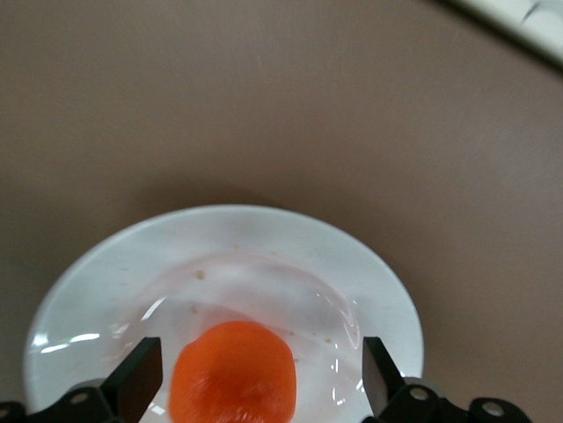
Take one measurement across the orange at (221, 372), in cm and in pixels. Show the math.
Real size ≈ 7.0 cm
Edges: (173, 372), (295, 372)
Apparent size = 295 - 173 = 122 px
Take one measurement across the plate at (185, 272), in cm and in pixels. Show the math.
Real size ≈ 22.1 cm
Edges: (36, 314), (416, 314)
Apparent size = 416 - 36 = 380 px
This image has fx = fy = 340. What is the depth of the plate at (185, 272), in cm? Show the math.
Depth = focal length × real size / apparent size = 340 × 22.1 / 380 = 19.8 cm
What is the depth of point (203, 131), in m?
0.189
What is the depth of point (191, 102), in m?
0.183
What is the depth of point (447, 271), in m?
0.237
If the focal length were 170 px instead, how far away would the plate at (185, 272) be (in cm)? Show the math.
Depth = focal length × real size / apparent size = 170 × 22.1 / 380 = 9.9 cm
